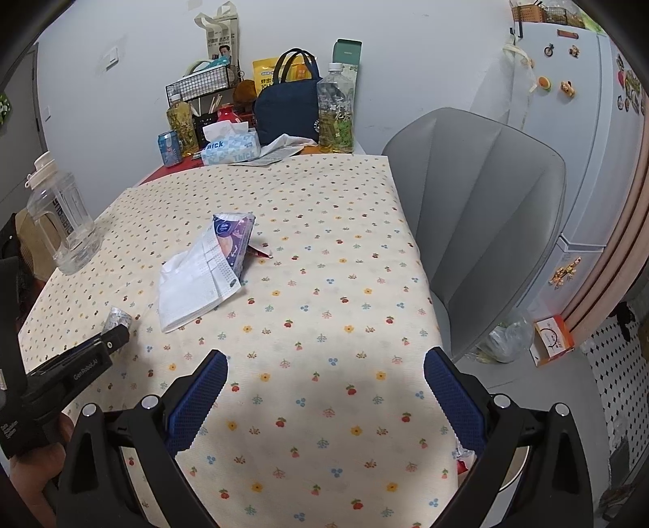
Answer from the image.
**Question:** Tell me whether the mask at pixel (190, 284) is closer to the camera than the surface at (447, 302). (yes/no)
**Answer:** yes

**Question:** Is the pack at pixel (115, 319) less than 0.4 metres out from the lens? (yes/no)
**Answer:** yes

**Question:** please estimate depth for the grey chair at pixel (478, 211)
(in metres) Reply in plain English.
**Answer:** Roughly 0.457 metres.

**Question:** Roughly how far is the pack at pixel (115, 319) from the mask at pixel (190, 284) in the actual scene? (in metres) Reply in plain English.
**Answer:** Roughly 0.091 metres in a straight line.

